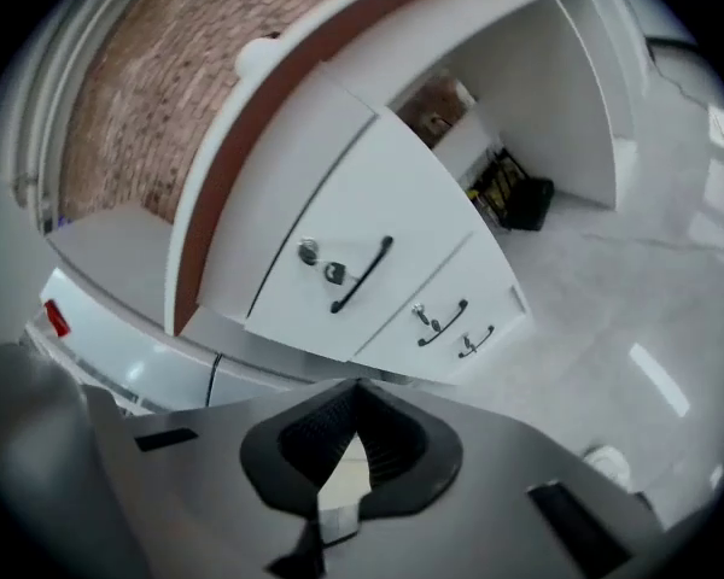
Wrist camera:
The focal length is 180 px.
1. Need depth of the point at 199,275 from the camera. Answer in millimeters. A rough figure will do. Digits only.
175
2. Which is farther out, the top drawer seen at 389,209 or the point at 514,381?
point at 514,381
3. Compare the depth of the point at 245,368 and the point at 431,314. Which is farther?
point at 245,368
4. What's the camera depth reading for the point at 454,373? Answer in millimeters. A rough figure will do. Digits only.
478
